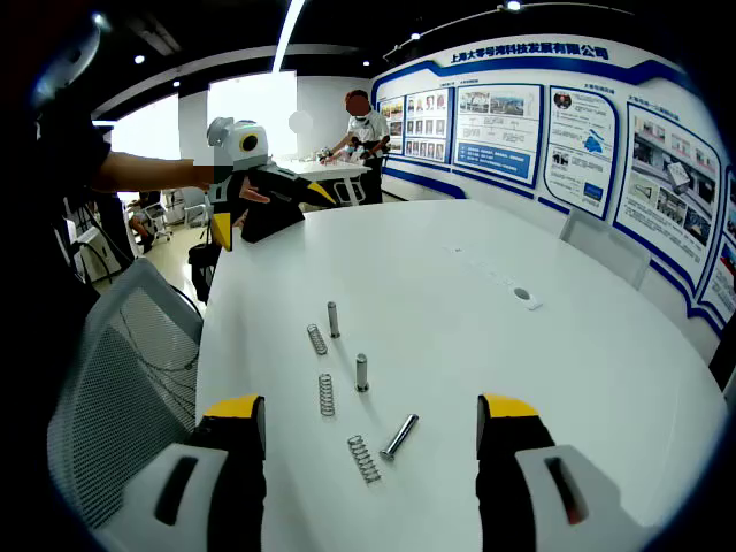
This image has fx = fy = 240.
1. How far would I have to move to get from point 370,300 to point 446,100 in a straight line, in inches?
125.2
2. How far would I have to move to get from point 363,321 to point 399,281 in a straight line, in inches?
5.3
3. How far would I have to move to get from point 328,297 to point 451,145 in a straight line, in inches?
117.3
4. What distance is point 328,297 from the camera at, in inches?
16.8
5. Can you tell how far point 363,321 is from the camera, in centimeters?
37.6
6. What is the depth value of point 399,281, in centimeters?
47.5
